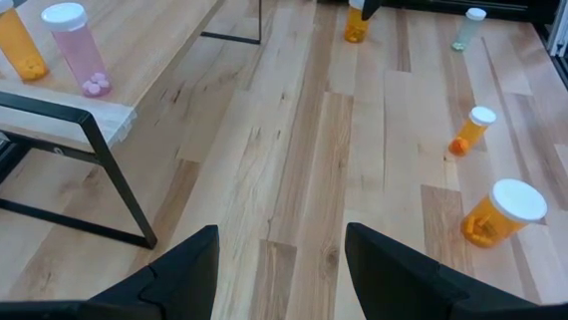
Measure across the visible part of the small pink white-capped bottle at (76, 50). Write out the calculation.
Physical size ≈ 2.3 cm
Edges: (65, 57), (94, 41)
Apparent size = √((94 − 65)² + (57 − 41)²) = 33 px
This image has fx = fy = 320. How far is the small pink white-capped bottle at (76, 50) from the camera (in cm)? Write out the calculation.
Depth = focal length × physical size ÷ apparent size = 320 × 2.3 ÷ 33 = 22.3 cm
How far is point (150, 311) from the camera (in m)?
0.055
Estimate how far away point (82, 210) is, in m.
0.364
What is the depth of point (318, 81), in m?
0.503
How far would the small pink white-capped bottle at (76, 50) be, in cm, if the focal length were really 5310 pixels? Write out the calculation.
Depth = focal length × physical size ÷ apparent size = 5310 × 2.3 ÷ 33 = 370.1 cm
